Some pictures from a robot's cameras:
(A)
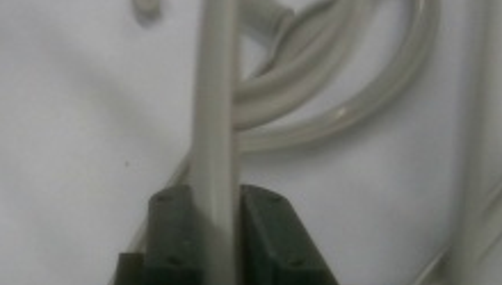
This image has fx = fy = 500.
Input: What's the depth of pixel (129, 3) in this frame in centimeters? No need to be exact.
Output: Approximately 24 centimetres.
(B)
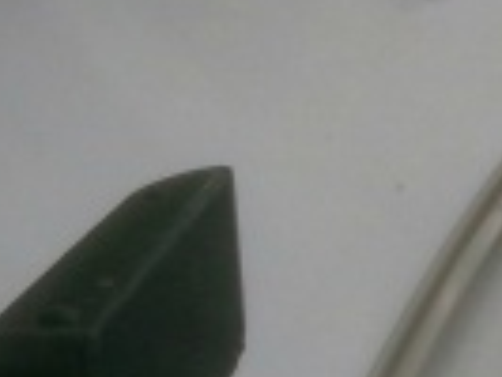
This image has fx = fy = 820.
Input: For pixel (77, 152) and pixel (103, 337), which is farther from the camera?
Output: I think pixel (77, 152).
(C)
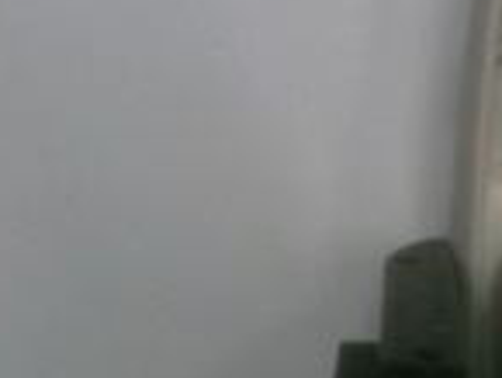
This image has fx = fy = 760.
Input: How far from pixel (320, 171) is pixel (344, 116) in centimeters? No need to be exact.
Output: 1 centimetre
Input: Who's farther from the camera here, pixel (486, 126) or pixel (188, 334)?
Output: Probably pixel (188, 334).
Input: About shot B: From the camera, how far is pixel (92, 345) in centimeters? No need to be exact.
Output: I'd estimate 7 centimetres.
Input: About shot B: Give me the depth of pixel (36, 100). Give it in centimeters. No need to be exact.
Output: I'd estimate 28 centimetres.
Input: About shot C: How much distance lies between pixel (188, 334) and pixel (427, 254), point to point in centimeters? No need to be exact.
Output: Best guess: 5 centimetres.
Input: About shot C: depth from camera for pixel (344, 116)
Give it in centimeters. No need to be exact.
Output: It's about 12 centimetres away.
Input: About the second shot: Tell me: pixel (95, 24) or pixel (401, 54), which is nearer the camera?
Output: Pixel (401, 54).
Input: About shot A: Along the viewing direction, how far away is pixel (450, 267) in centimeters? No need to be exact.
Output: Looks like 17 centimetres.
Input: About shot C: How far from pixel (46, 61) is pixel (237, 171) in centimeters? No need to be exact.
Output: Roughly 4 centimetres in a straight line.
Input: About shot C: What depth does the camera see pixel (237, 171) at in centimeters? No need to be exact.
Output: The depth is 12 centimetres.
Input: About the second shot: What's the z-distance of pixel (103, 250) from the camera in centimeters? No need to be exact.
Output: Close to 8 centimetres.
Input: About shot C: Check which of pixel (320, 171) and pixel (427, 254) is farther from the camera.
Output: Pixel (320, 171), by depth.
